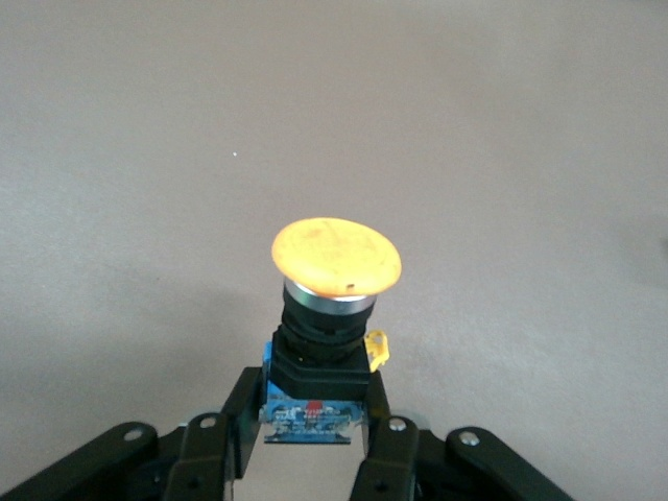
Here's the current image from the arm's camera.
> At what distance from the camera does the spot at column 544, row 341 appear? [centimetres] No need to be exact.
roughly 30 cm
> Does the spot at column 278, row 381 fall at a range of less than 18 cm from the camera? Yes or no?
yes
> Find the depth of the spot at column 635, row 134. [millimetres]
roughly 346 mm
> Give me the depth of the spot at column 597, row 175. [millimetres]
roughly 333 mm
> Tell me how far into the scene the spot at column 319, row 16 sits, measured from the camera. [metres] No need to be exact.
roughly 0.32 m
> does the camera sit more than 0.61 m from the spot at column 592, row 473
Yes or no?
no
